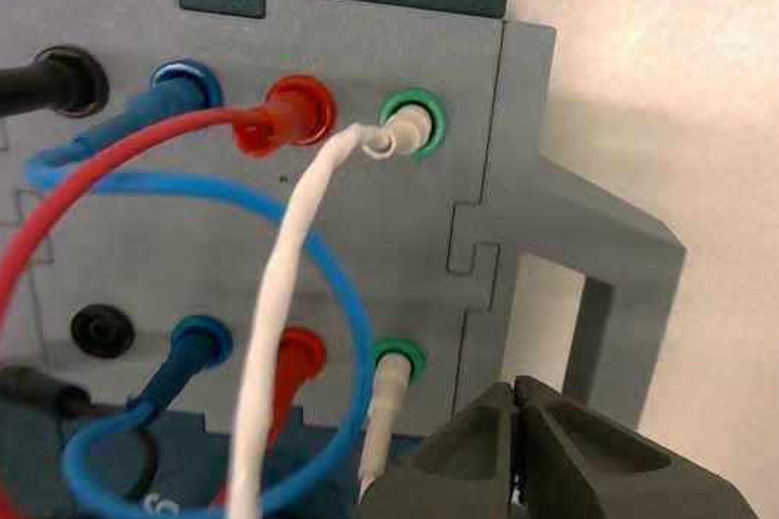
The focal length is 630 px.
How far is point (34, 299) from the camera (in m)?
0.157
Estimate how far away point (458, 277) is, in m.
0.155
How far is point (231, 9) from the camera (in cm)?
13.1
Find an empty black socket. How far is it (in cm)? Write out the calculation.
Location: (99, 328)
Edges: (70, 331), (135, 331)
Size in pixels = 135 - 70 = 65 px
True size ≈ 1.5 cm
Distance from the camera = focal length × true size / size in pixels = 630 × 1.5 / 65 = 14.5 cm
